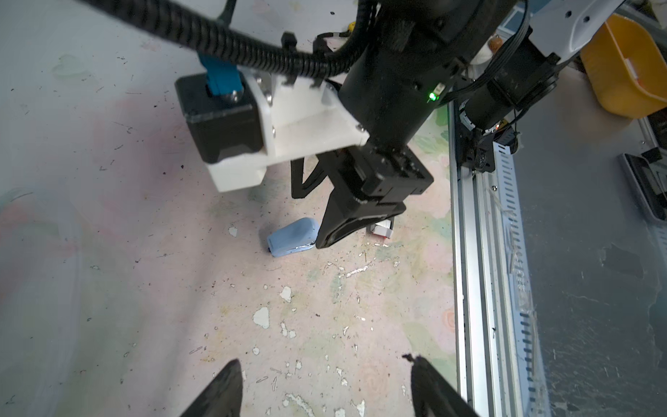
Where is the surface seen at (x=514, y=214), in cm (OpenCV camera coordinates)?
(30.4, 1.2, 41.9)

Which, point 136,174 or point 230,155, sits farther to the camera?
point 136,174

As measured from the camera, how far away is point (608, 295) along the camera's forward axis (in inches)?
15.99

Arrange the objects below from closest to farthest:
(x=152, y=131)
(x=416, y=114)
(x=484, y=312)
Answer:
(x=416, y=114) < (x=152, y=131) < (x=484, y=312)

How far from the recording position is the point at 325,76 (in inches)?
4.84

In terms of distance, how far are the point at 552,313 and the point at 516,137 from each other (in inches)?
11.40

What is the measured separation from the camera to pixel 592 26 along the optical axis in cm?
29.7

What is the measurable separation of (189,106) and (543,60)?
42.9cm

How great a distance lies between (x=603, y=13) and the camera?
0.951 ft

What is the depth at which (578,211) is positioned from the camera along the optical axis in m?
0.465

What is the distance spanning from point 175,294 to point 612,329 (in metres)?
0.627

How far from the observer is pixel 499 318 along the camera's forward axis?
336mm

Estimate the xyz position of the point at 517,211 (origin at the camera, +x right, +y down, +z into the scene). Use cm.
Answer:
(31.1, 0.7, 42.3)

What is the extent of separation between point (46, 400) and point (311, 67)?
12.99 inches

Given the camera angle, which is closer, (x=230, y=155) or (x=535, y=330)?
(x=230, y=155)

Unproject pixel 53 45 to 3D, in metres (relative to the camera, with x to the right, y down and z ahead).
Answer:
(-0.360, -0.196, 0.318)

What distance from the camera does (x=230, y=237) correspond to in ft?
0.926

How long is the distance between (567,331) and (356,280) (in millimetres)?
335

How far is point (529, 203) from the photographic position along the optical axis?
1.435 feet

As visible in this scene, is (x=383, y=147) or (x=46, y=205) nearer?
(x=383, y=147)

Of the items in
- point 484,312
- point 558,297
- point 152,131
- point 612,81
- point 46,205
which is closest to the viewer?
point 46,205

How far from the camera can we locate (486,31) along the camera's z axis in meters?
0.126

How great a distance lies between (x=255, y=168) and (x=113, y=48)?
383 mm
